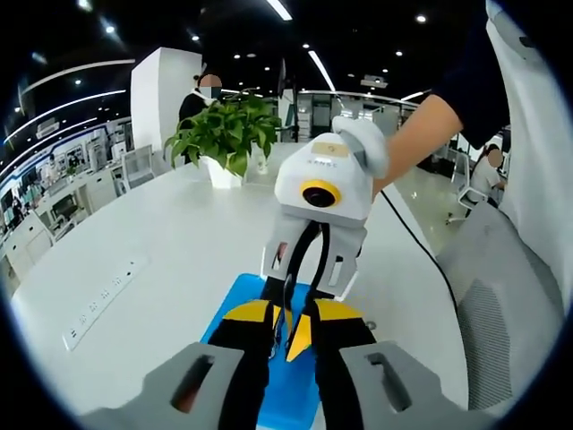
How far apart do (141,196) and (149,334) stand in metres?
0.670

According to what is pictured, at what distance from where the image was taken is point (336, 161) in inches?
4.44

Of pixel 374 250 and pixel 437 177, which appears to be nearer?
pixel 374 250

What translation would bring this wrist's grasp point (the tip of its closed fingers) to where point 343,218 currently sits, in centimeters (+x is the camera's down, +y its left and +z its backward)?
(-5.8, -3.8, -3.1)

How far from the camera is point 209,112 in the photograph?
512mm

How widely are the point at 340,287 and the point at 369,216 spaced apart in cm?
36.6

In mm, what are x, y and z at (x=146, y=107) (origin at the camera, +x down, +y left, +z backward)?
(-1754, 2317, -2002)

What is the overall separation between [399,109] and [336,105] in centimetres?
209.6

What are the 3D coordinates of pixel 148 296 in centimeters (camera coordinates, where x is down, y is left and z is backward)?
(13.2, 23.7, -22.9)

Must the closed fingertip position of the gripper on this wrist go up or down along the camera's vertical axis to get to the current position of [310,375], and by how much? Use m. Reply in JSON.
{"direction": "down", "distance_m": 0.115}

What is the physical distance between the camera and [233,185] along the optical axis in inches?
25.27

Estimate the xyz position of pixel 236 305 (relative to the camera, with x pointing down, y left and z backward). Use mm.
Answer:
(107, 65, -207)

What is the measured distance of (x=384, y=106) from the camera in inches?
183.16

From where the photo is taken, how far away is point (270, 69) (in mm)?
3738

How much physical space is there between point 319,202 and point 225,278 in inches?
8.97

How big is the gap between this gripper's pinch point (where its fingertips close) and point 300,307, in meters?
0.123

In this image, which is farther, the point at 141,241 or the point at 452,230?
the point at 452,230

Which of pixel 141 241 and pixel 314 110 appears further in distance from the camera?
pixel 314 110

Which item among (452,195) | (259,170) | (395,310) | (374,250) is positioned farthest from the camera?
(452,195)

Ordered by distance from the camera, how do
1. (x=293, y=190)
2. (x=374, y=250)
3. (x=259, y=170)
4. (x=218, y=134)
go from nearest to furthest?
1. (x=293, y=190)
2. (x=374, y=250)
3. (x=218, y=134)
4. (x=259, y=170)

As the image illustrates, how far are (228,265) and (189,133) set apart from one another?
434 millimetres

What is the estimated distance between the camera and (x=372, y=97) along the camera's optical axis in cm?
460.1

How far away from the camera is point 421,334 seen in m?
0.176

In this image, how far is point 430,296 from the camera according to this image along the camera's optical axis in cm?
22.9

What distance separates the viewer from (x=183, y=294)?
9.73 inches

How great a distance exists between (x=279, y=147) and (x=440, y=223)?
206.1 cm

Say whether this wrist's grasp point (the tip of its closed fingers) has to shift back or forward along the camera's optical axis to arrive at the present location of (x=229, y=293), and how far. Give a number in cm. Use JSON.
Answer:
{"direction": "forward", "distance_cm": 8.4}
